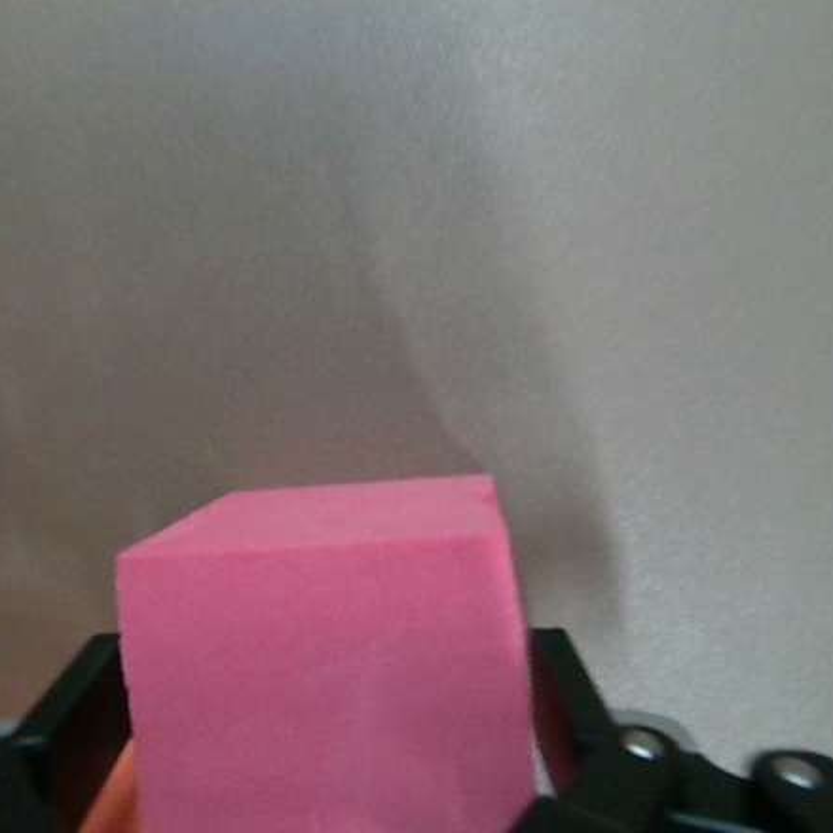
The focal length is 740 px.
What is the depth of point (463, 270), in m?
0.16
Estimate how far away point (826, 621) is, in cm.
15.7
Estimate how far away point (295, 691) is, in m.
0.10
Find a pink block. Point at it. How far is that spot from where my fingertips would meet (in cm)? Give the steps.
Where the fingertips would meet: pixel (331, 647), depth ≈ 16.4 cm
Pink block: pixel (327, 663), depth ≈ 10.2 cm
Ahead = object depth - fingertip depth = 10.2 - 16.4 = -6.2 cm
Right of the fingertips ≈ 0.3 cm
Down from the fingertips ≈ -2.0 cm
Total distance = √(ahead² + right² + down²) = √((-6.2)² + 0.3² + (-2.0)²) = 6.5 cm
